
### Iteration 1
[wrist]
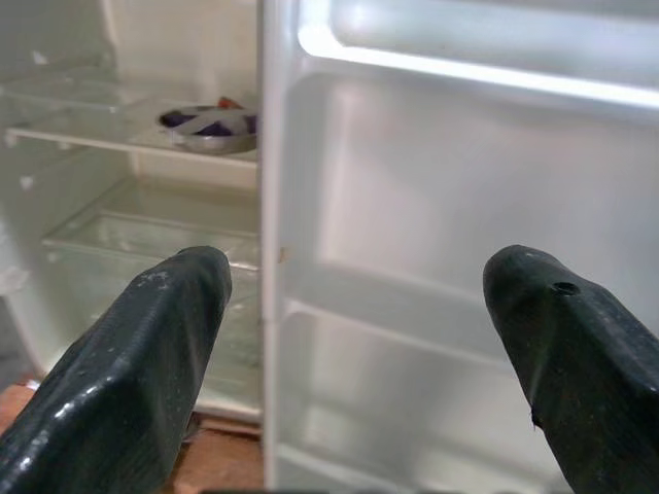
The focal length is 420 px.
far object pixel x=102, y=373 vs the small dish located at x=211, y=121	the small dish located at x=211, y=121

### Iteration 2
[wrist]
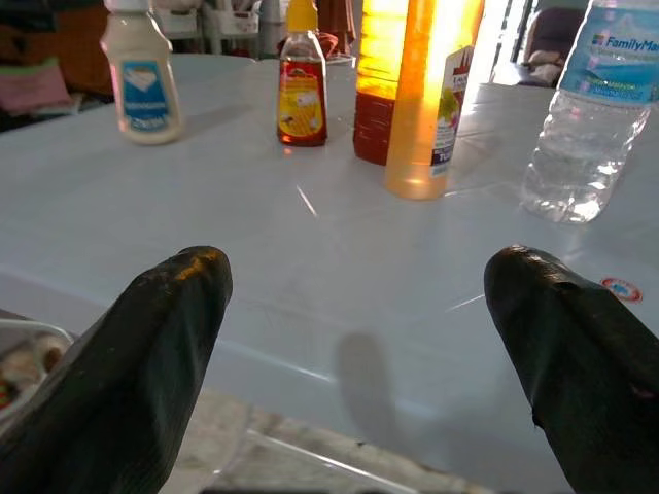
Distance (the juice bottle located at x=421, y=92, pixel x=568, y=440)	10.9 in
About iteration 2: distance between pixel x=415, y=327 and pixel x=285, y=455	32.6 in
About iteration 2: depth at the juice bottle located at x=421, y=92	12.1 in
